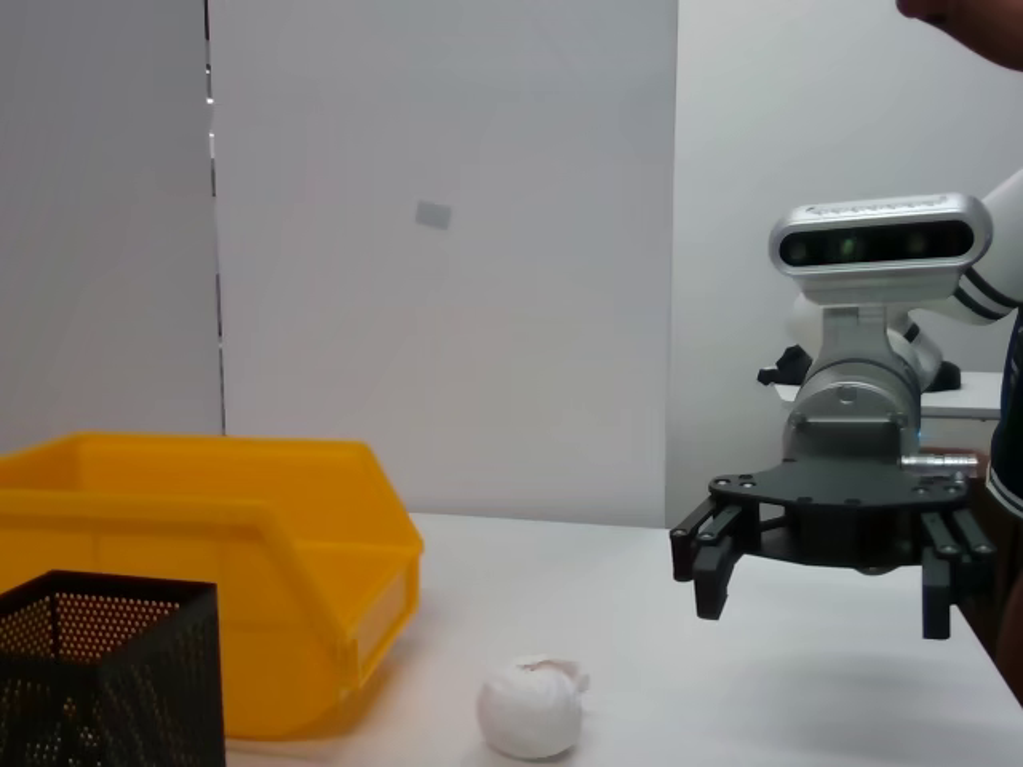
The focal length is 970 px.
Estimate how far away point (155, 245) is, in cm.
80.4
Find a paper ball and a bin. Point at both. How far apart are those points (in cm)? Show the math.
Paper ball: pixel (533, 707), depth ~ 44.8 cm
Bin: pixel (240, 560), depth ~ 44.1 cm
Offset across the image ~ 14.9 cm
Depth offset = 44.8 - 44.1 = 0.7 cm
Straight-line distance = sqrt(offset across the image**2 + depth offset**2) = sqrt(14.9**2 + 0.7**2) = 14.9 cm
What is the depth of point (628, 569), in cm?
72.8
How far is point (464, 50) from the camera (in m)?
0.832
